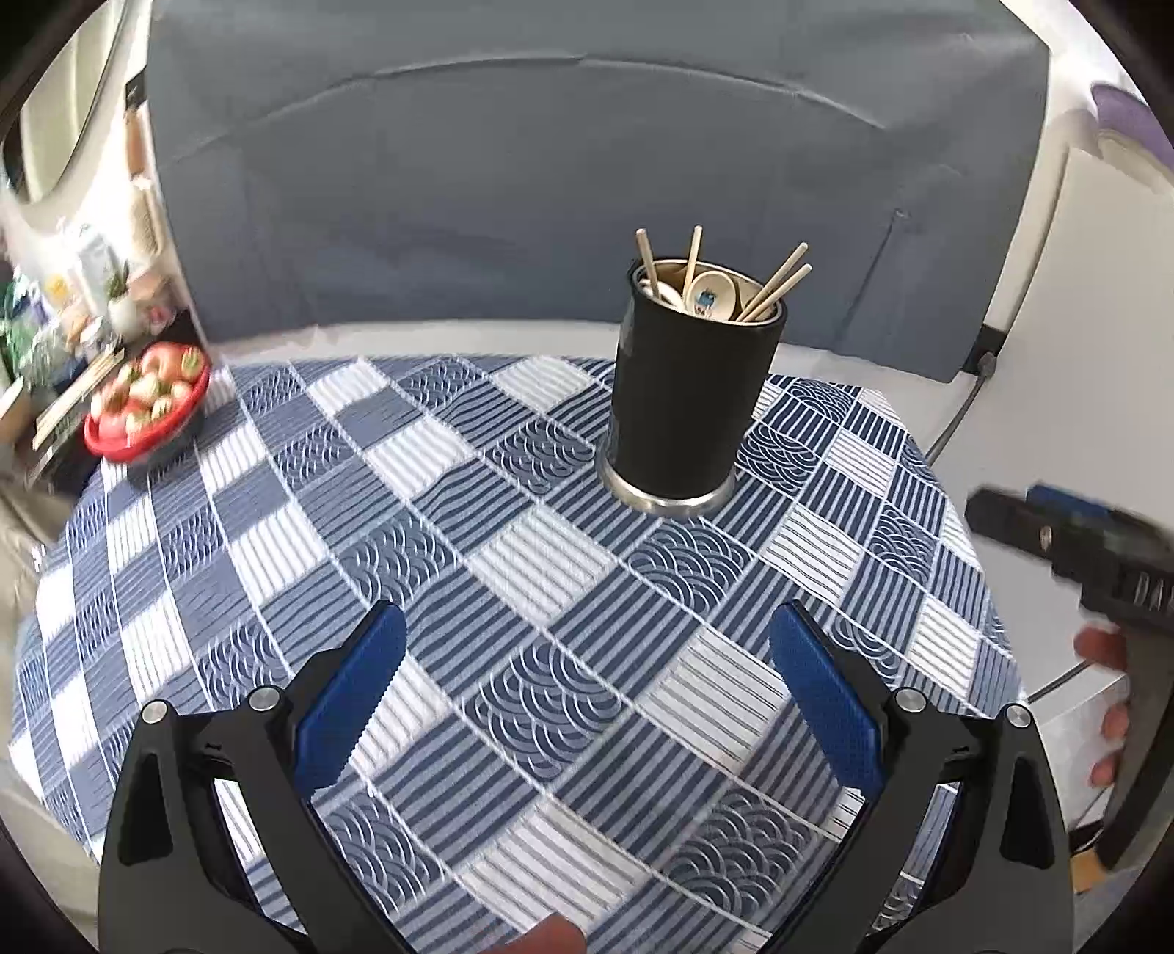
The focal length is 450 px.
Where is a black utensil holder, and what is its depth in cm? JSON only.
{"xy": [694, 401], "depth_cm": 28.0}
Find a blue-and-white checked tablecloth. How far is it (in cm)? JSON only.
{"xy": [456, 558], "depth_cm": 31.4}
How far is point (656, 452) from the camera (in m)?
0.321
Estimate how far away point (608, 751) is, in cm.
23.2
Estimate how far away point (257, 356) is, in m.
0.534
